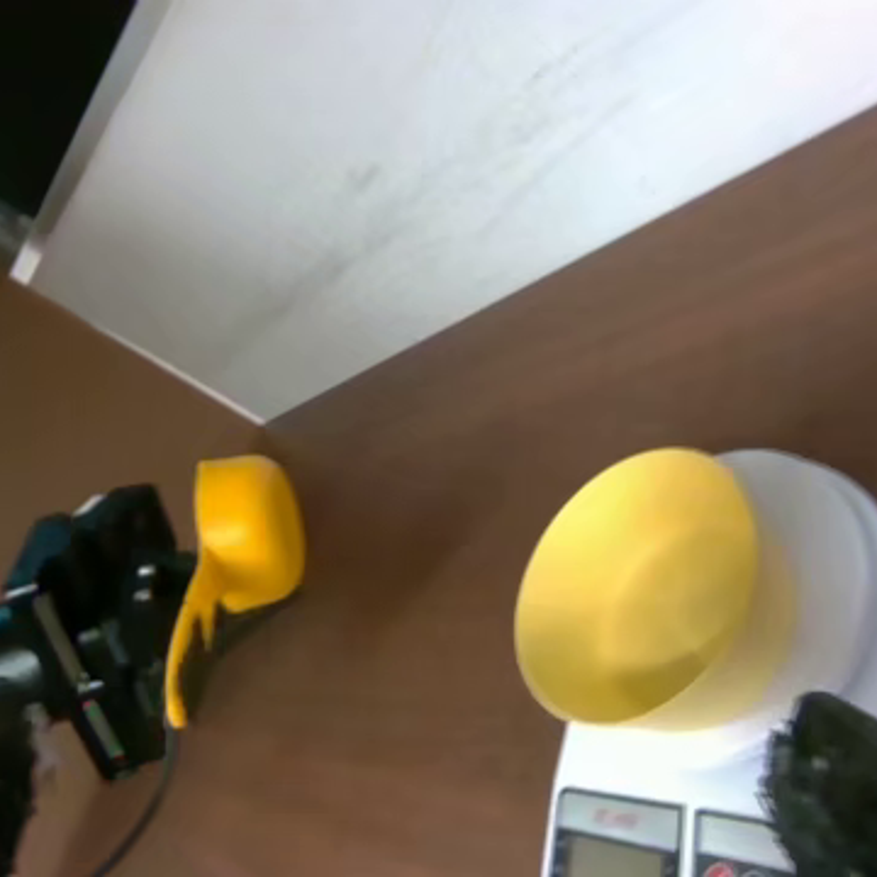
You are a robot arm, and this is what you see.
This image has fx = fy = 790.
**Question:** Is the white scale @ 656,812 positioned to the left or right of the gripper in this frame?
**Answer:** Right

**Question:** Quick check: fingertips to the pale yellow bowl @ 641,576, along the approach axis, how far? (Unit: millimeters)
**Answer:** ~236 millimeters

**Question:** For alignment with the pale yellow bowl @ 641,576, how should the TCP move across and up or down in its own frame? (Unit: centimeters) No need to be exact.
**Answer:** 10 centimeters right / 14 centimeters down

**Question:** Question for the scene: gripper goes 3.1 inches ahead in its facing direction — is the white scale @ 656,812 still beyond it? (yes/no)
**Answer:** Yes

